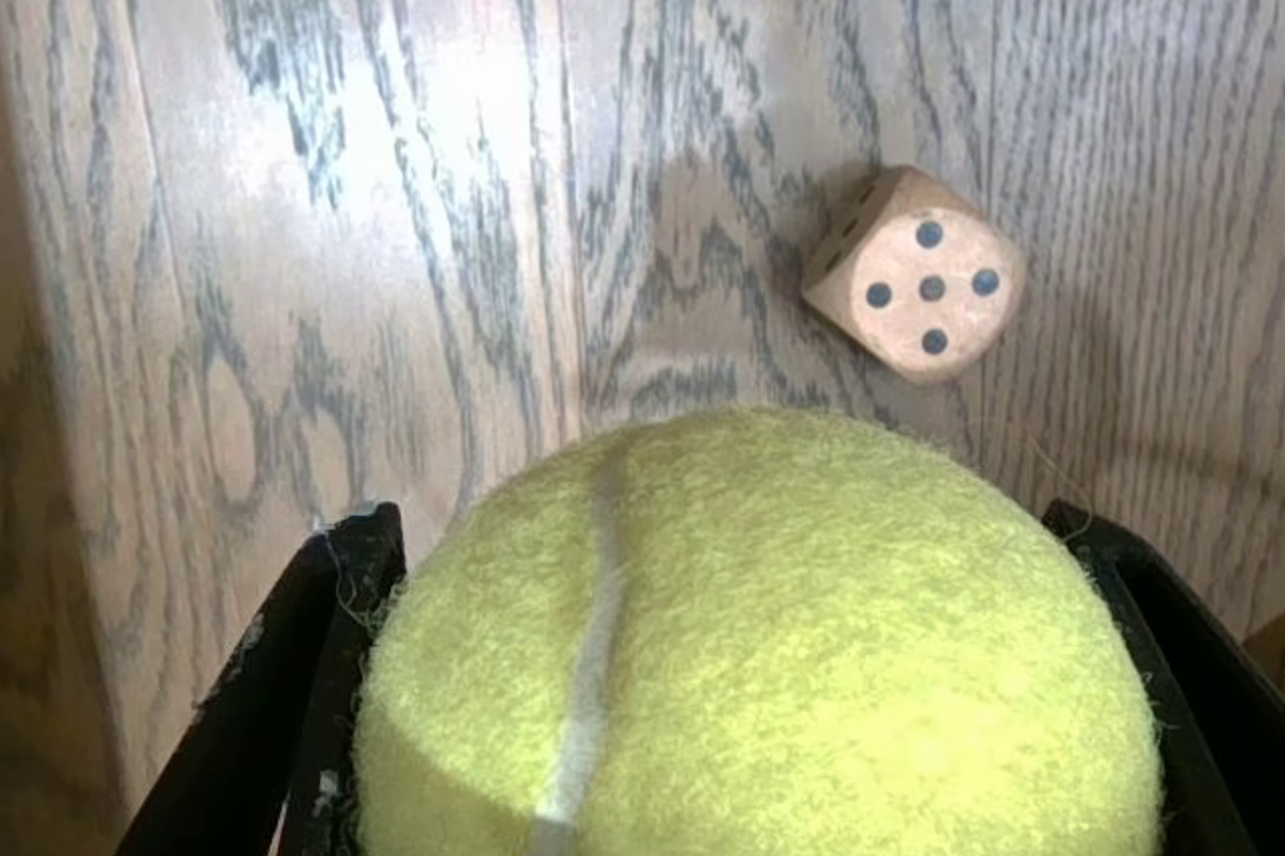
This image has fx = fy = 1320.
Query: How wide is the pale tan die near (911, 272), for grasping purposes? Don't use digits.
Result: Five centimetres
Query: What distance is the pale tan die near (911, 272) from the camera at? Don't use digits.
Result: Thirty-seven centimetres
